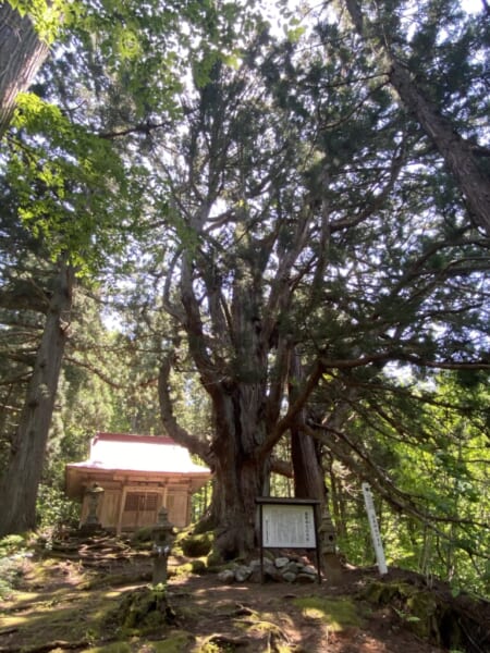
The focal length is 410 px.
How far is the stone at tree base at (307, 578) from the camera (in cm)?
563.7
